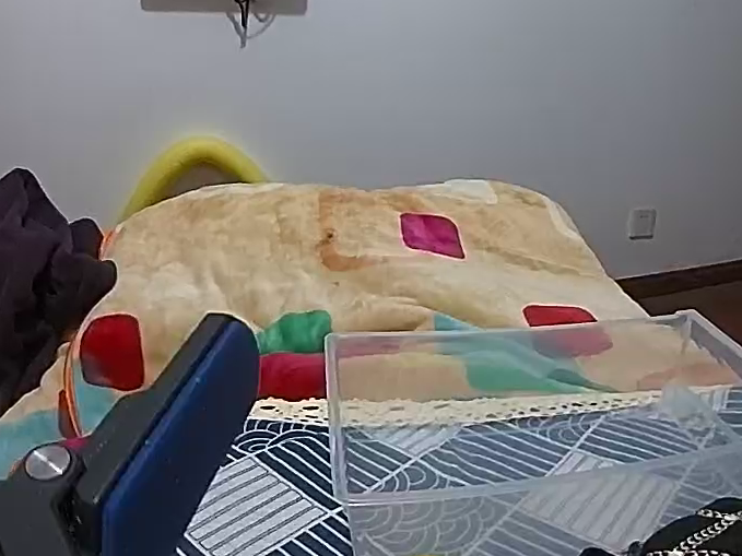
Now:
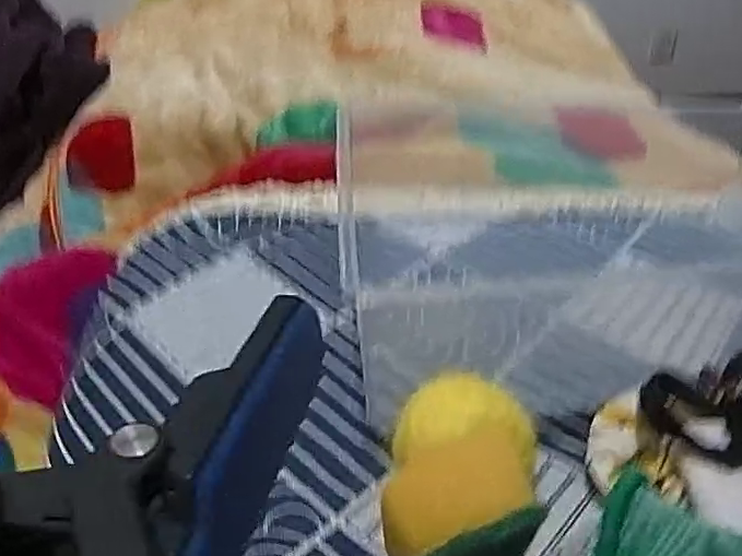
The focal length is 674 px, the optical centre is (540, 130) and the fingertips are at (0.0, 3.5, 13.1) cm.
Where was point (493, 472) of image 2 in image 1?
out of view
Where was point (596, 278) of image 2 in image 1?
[548, 475]
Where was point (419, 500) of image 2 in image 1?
out of view
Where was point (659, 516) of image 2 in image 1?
out of view
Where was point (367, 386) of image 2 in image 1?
out of view
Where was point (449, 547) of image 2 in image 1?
out of view
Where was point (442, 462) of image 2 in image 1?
out of view
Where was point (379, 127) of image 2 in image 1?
[363, 343]
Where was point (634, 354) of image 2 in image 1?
[577, 535]
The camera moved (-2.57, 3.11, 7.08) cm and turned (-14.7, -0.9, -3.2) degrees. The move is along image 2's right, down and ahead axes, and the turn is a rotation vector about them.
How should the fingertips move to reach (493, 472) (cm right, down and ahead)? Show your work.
Match in image 1: out of view, so can't triangulate
Depth by eye ~ 15.3 cm
Right of the camera ~ -1.2 cm
Down from the camera ~ 8.6 cm
From the fingertips = (right, down, depth) - fingertips = (-1.2, 8.6, 15.3) - (0.0, 3.5, 13.1) = (-1.2, 5.1, 2.2) cm
Between the fingers? no
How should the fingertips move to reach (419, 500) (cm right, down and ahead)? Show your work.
Match in image 1: out of view, so can't triangulate
Depth by eye ~ 14.6 cm
Right of the camera ~ -3.0 cm
Down from the camera ~ 9.1 cm
From the fingertips = (right, down, depth) - fingertips = (-3.0, 9.1, 14.6) - (0.0, 3.5, 13.1) = (-3.0, 5.6, 1.5) cm
Between the fingers? no
